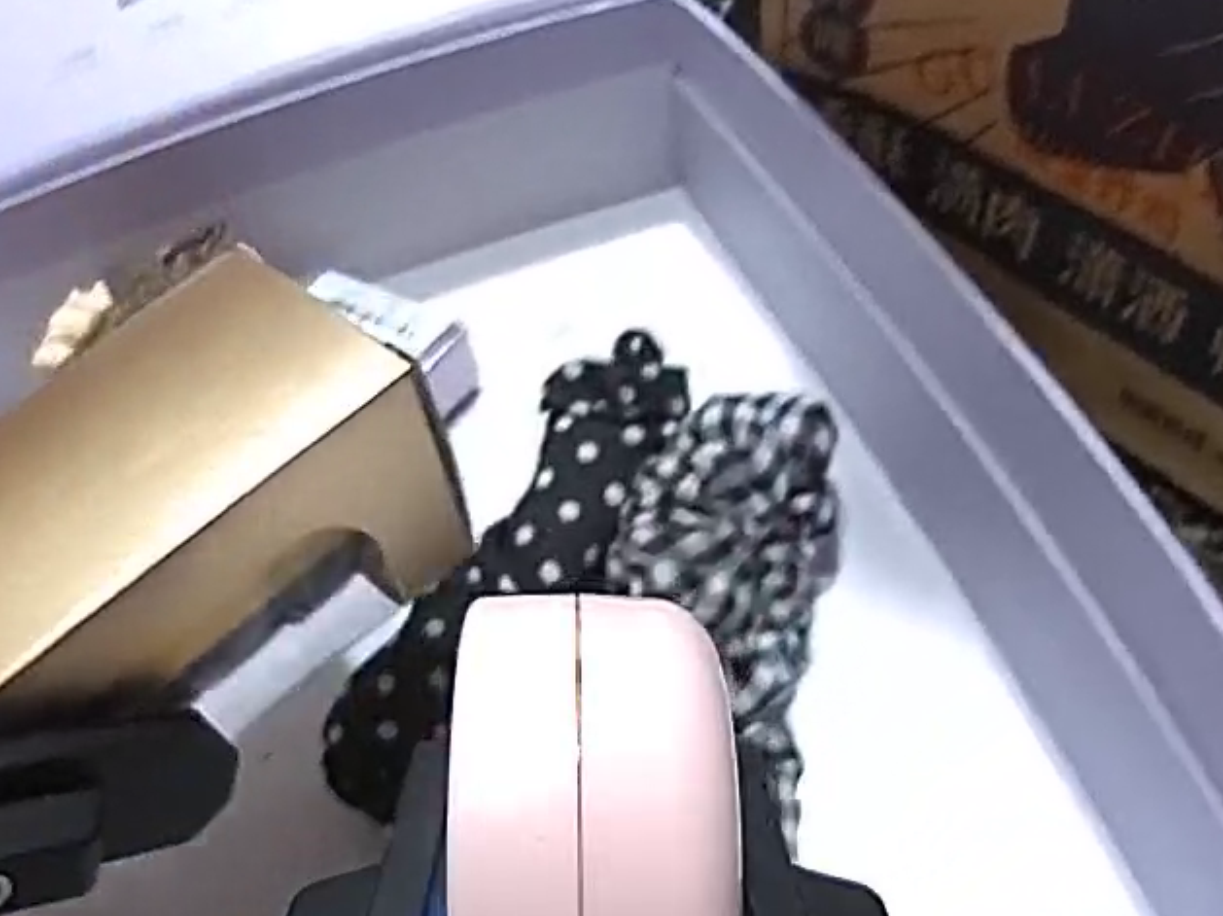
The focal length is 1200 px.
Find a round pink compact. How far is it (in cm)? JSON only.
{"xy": [594, 771], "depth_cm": 8.2}
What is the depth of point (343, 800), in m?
0.182
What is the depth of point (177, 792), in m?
0.135
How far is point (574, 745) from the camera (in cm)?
8.3
